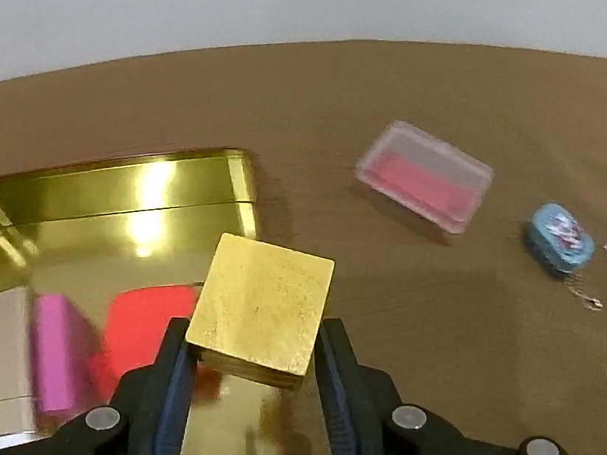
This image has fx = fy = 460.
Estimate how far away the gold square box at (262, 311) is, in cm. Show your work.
True size: about 2.9 cm
Endpoints: (198, 294), (318, 327)
Size in pixels = sqrt((318 - 198)^2 + (327 - 294)^2) = 124 px
Distance = focal length * true size / size in pixels = 460 * 2.9 / 124 = 10.8 cm
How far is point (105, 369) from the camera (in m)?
0.198
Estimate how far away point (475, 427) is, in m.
0.175
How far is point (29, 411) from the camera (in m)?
0.182
